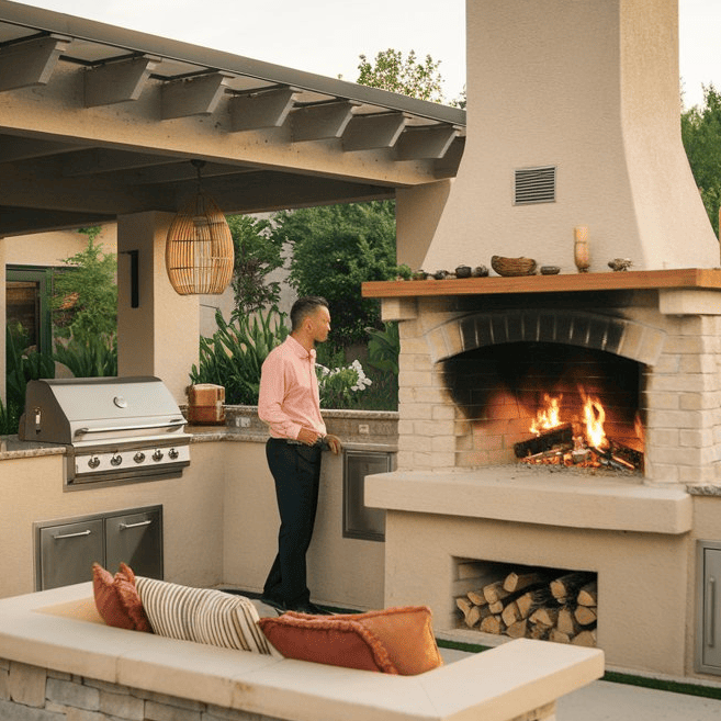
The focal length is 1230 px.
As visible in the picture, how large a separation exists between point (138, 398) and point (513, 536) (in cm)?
250

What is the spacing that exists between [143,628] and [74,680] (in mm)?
293

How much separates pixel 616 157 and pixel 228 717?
3.48 metres

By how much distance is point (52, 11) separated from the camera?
589cm

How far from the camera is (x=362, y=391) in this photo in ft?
29.6

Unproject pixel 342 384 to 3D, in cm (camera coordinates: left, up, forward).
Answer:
(12, -16, 831)

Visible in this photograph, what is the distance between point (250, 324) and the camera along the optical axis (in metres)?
9.62

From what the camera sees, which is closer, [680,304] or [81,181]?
[680,304]

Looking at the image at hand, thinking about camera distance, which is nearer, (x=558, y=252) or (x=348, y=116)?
(x=558, y=252)

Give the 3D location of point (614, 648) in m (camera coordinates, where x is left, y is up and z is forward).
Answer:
(-1.17, -1.32, 5.72)

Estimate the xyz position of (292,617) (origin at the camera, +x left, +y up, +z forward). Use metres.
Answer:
(0.21, -0.81, 3.88)

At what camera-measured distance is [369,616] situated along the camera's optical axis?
380 cm

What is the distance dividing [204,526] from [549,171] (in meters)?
3.05

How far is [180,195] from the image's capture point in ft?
32.2

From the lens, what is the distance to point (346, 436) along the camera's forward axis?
285 inches

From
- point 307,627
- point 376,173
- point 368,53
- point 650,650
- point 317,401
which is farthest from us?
point 368,53

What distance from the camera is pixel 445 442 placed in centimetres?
654

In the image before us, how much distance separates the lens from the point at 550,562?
5948 millimetres

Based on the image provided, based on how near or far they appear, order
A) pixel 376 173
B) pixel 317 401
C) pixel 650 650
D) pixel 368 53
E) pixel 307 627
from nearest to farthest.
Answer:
pixel 307 627 < pixel 650 650 < pixel 317 401 < pixel 376 173 < pixel 368 53

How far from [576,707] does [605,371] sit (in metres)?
2.17

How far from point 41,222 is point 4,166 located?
2.26 metres

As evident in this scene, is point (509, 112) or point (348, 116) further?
point (348, 116)

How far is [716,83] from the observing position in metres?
32.5
